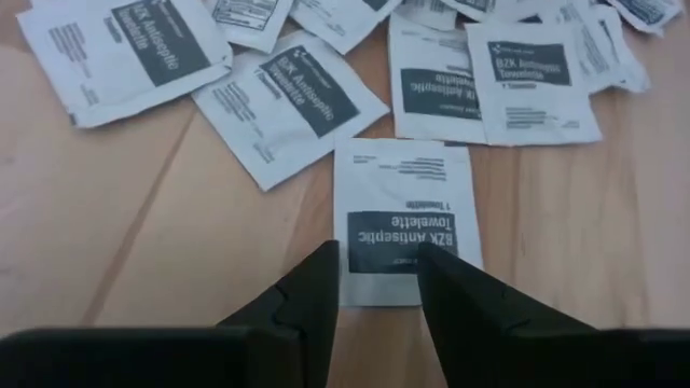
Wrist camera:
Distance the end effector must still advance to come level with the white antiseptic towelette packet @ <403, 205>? 0.6 inches
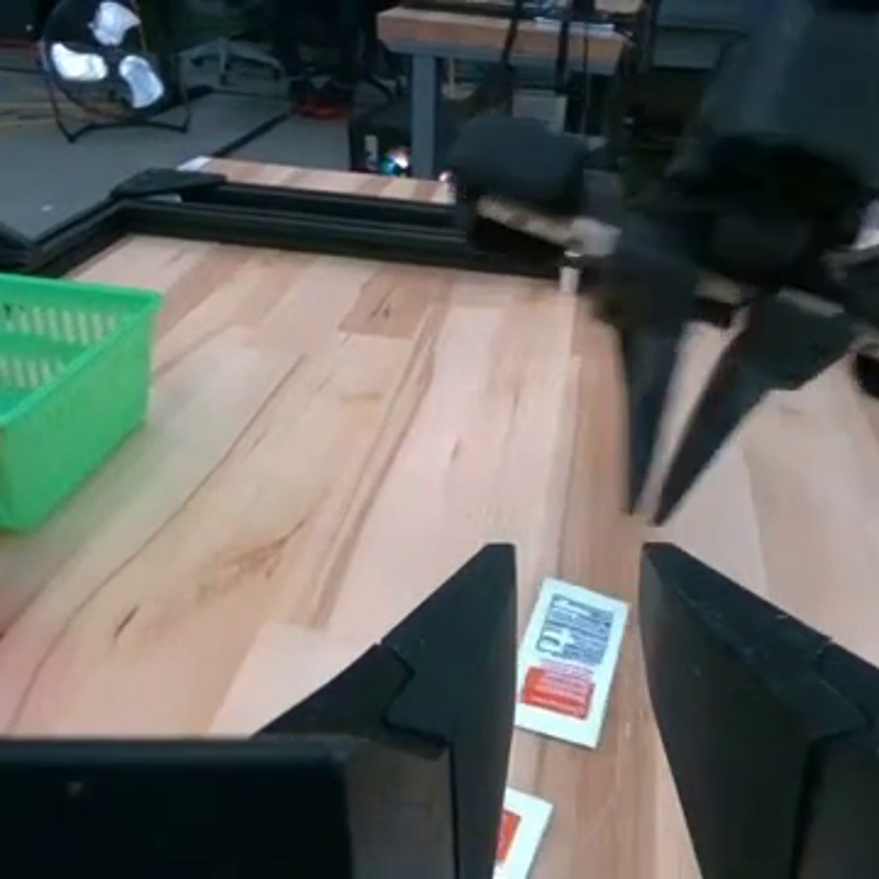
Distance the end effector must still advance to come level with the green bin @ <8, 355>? 10.0 inches
